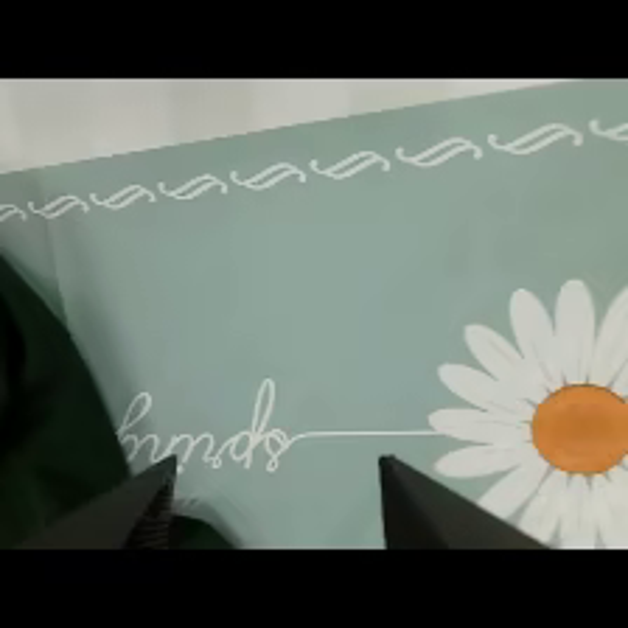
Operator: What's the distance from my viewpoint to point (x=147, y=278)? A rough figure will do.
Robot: about 309 mm
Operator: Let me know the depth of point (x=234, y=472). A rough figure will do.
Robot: about 318 mm
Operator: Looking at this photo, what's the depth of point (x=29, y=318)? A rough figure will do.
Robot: about 325 mm
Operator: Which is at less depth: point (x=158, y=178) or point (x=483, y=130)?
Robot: point (x=483, y=130)
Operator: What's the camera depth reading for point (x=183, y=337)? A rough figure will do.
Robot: about 310 mm
